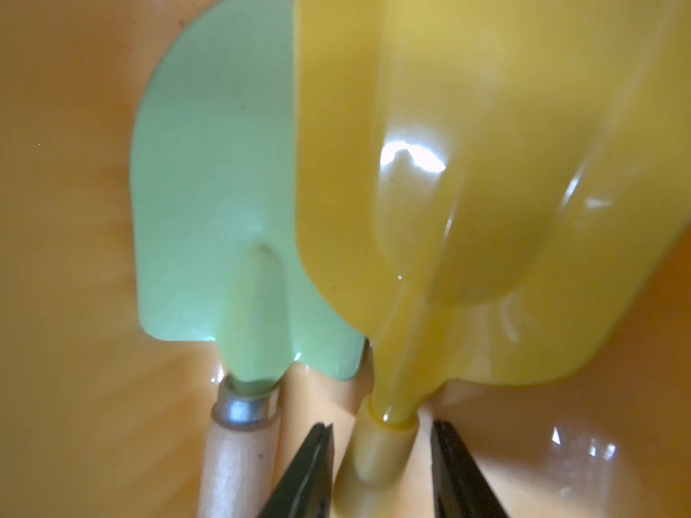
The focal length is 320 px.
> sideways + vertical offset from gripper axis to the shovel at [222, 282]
Left: 4.5 centimeters and up: 4.0 centimeters
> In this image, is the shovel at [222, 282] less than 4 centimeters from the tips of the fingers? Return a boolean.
False
